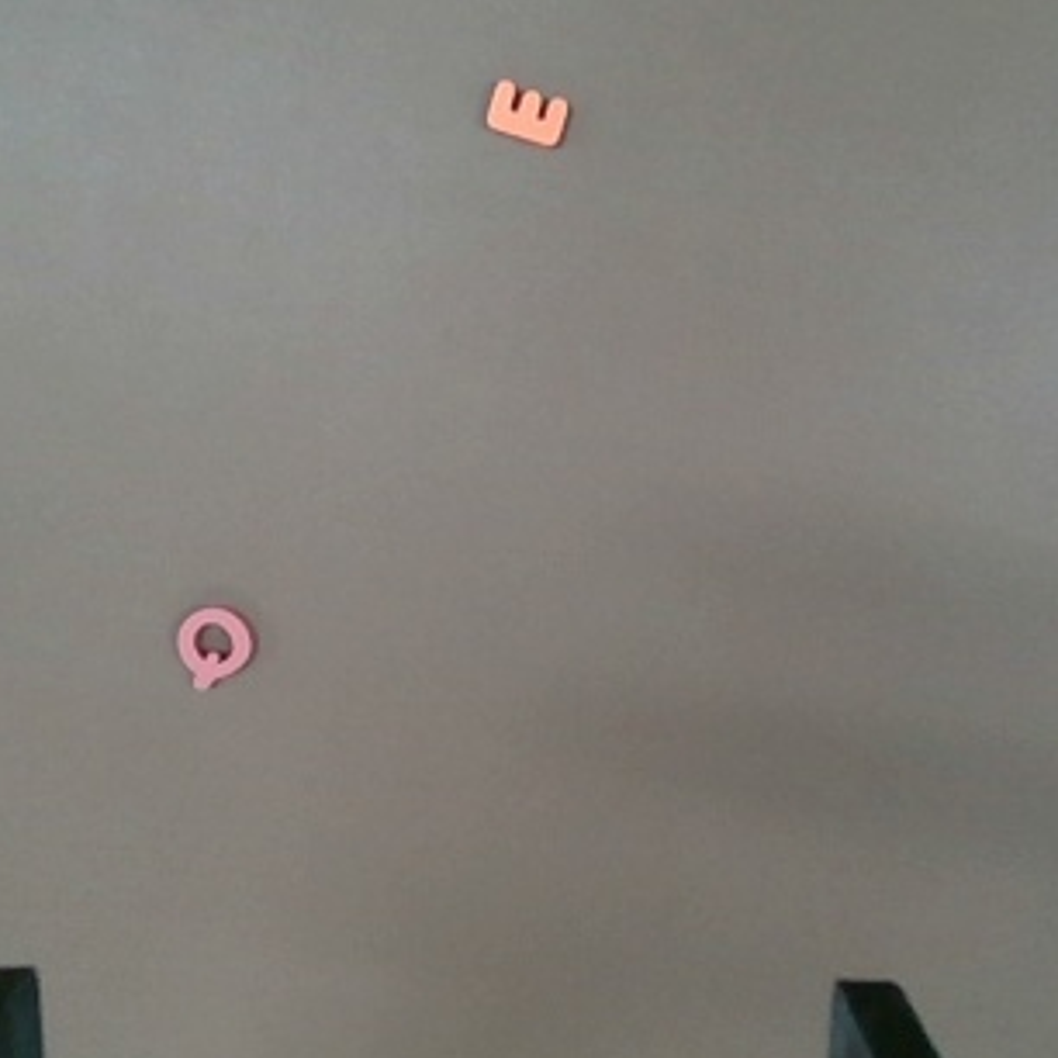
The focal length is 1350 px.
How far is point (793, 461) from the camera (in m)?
0.598
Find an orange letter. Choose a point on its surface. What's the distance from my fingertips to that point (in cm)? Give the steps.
Where the fingertips would meet: at (438, 1043), depth ~ 16.4 cm
Orange letter: at (530, 115), depth ~ 56.7 cm
Forward = object depth - fingertip depth = 56.7 - 16.4 = 40.3 cm
Right of the fingertips ~ 1.4 cm
Down from the fingertips ~ -24.1 cm
Straight-line distance = sqrt(forward**2 + right**2 + down**2) = sqrt(40.3**2 + 1.4**2 + (-24.1)**2) = 47.0 cm
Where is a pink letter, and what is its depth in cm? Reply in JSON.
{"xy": [209, 651], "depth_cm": 60.8}
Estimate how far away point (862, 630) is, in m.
0.611
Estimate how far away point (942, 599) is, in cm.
60.9
